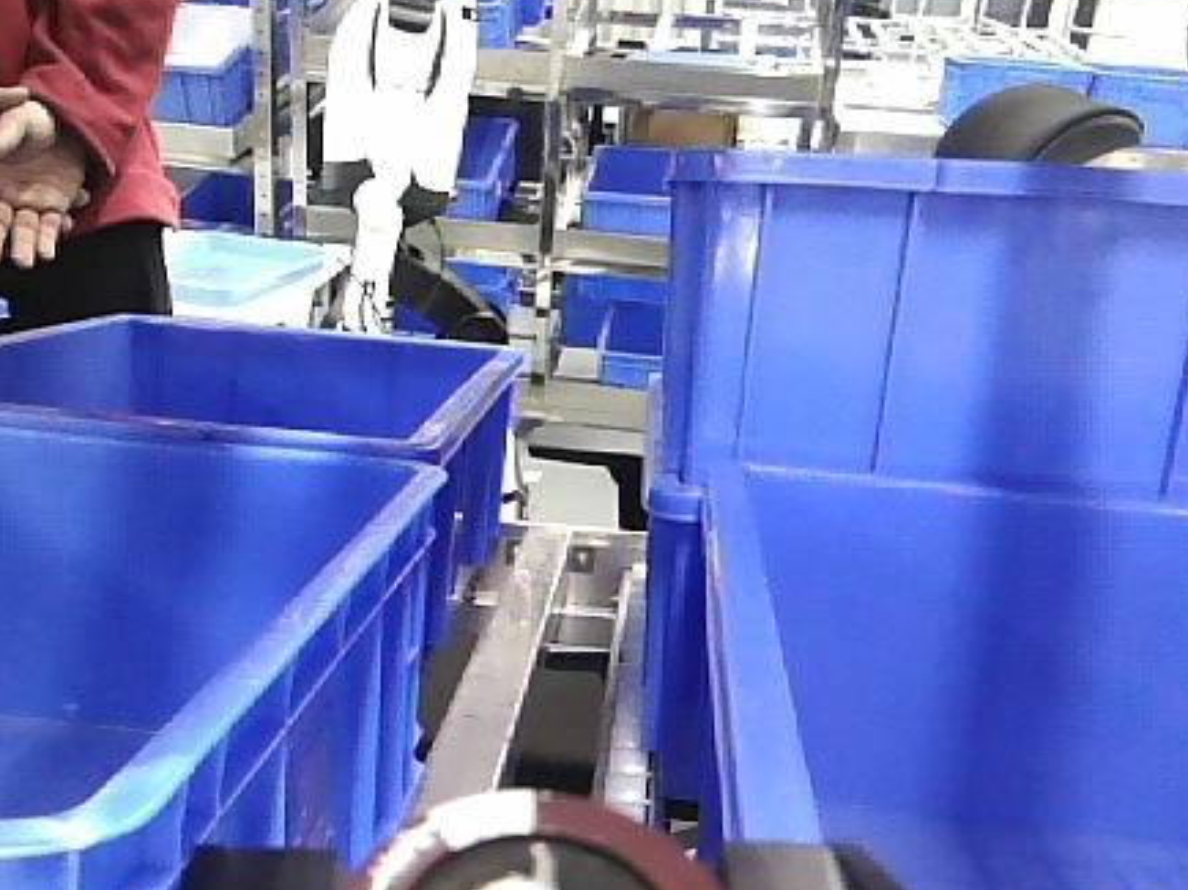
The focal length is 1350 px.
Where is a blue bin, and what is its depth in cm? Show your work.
Position in the image: (995, 324)
Edges: (1024, 489), (1038, 169)
Size in pixels = √((1038 - 1024)² + (489 - 169)²) = 320 px
Real size ≈ 14.0 cm
Depth = focal length × real size / size in pixels = 1350 × 14.0 / 320 = 59.1 cm
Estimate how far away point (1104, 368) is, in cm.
60.5
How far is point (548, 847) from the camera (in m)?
0.10
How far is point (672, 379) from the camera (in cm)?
67.1
